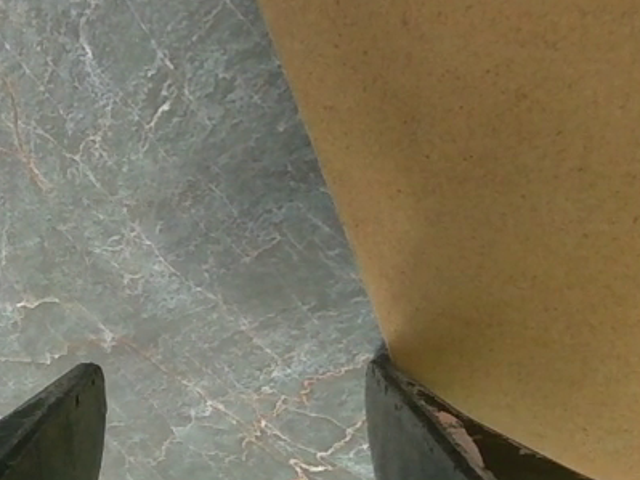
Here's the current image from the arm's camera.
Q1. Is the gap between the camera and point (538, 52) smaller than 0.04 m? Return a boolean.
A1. false

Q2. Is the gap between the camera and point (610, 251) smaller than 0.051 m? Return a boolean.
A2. false

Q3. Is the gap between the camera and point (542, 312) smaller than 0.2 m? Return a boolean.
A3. true

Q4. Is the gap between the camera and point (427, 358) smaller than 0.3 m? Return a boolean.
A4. true

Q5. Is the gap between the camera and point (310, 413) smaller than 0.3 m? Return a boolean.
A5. true

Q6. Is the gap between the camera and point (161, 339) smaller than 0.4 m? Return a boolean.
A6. true

